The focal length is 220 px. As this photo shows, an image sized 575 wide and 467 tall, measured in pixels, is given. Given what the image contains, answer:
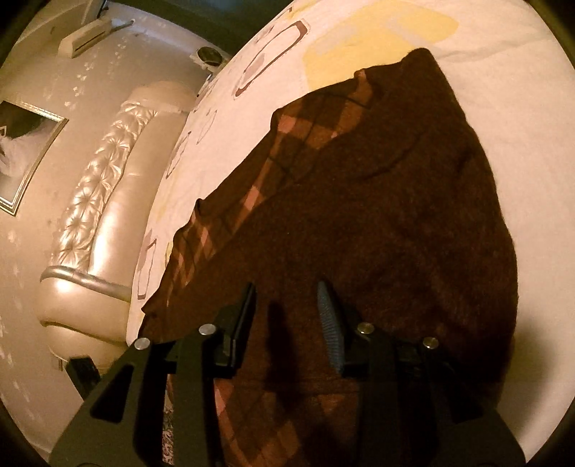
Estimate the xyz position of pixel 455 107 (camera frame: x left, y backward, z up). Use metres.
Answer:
(-0.087, -0.075, 0.064)

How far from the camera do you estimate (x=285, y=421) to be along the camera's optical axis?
96mm

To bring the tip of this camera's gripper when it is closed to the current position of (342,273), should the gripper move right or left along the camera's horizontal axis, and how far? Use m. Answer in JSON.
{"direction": "right", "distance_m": 0.027}

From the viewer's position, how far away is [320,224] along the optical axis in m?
0.129

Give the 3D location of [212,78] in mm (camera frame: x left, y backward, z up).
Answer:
(588, -1387, 1225)

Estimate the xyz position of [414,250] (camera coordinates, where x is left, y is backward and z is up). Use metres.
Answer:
(-0.055, -0.084, -0.007)

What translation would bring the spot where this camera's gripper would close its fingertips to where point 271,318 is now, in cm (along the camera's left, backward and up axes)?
(1.1, -0.6, -1.8)

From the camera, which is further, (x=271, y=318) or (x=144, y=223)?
(x=144, y=223)

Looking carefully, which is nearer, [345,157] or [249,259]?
[345,157]

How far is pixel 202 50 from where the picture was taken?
1709 millimetres

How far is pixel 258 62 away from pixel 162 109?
1171 mm

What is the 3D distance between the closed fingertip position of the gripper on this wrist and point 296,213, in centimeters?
5.3

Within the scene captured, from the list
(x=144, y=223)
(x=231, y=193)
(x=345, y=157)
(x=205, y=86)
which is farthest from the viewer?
(x=205, y=86)

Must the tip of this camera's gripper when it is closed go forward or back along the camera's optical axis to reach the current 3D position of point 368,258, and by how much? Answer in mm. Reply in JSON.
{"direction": "back", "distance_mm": 30}

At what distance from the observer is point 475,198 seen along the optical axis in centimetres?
6.5

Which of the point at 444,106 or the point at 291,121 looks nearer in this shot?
the point at 444,106

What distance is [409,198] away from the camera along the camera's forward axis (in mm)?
90

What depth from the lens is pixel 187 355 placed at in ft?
0.198

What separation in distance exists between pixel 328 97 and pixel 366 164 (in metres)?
0.086

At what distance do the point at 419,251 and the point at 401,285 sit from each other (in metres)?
0.016

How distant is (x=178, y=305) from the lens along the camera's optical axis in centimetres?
27.0

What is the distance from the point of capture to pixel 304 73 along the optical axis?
0.738 ft

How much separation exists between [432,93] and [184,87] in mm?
1952

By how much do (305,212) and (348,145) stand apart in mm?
52

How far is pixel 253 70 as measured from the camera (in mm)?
443

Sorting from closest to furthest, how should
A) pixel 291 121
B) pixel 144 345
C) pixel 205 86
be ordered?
pixel 144 345 → pixel 291 121 → pixel 205 86

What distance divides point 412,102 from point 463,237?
0.268ft
